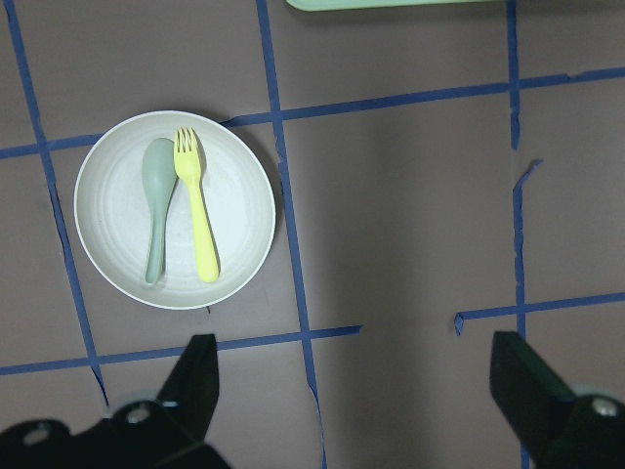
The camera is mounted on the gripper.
Input: Operator here: in the gripper camera, should I jog up or down to aim at the fork located at (187, 165)?
[A] down
[B] up
Output: B
Input: What is the Euclidean distance from the gripper fingertips to the plate located at (111, 212)?
[A] 8.8 inches
[B] 5.1 inches
[C] 2.9 inches
[D] 15.4 inches
Output: D
Input: Q: in the gripper's own frame, how should the end effector translate to align with the grey-green spoon located at (159, 176)?
[A] right 7.1 inches / down 1.3 inches
[B] right 7.1 inches / up 1.3 inches
[C] left 7.1 inches / down 1.3 inches
[D] left 7.1 inches / up 1.3 inches
Output: D
Input: Do you need to move left to be aligned with the fork located at (187, 165)?
[A] Yes
[B] No
Output: A
Input: Ignoring left-right and up-down, how far ahead of the fingers along the gripper's axis is the grey-green spoon located at (159, 176)?
[A] 6.1 inches
[B] 12.1 inches
[C] 3.1 inches
[D] 1.6 inches
Output: B
Input: How far forward of the tool tip is the fork located at (187, 165), along the tool axis?
[A] 12.0 inches
[B] 24.7 inches
Output: A
